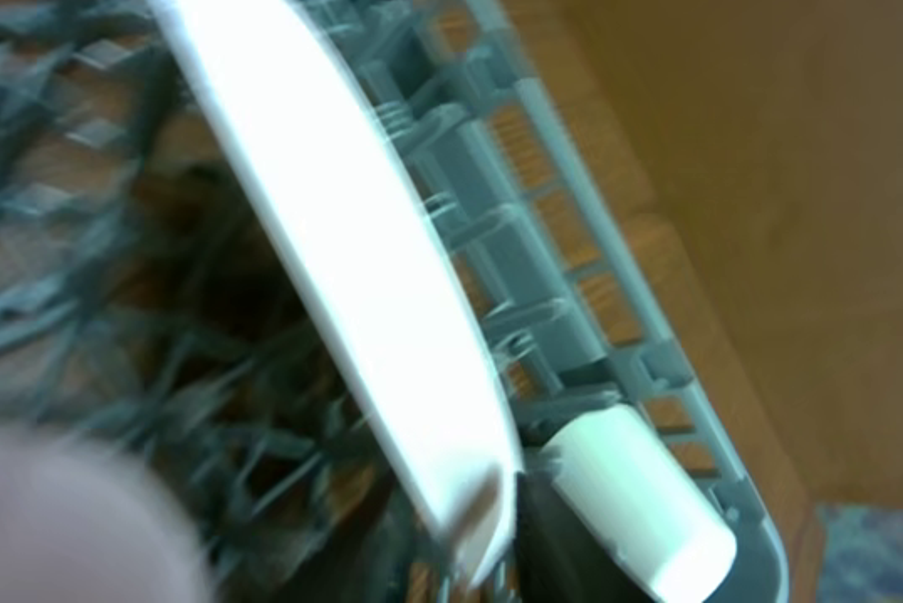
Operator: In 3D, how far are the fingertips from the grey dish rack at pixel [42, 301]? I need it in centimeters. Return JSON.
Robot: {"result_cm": 18.9}
